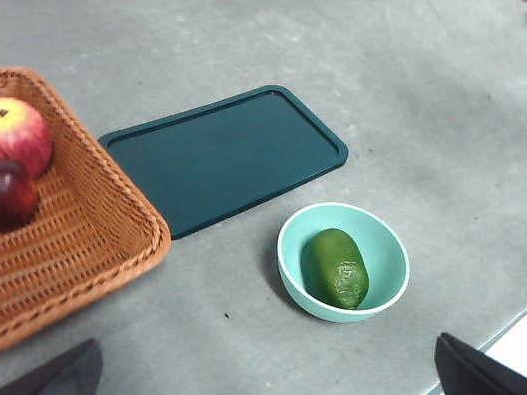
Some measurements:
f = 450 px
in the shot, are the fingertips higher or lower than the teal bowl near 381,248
lower

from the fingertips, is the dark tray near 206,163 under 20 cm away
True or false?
false

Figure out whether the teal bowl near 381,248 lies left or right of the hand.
right

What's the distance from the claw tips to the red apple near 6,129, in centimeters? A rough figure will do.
39 cm

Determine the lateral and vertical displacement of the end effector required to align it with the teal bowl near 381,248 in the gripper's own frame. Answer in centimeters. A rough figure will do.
11 cm to the right, 9 cm down

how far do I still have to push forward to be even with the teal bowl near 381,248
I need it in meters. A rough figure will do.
0.31 m

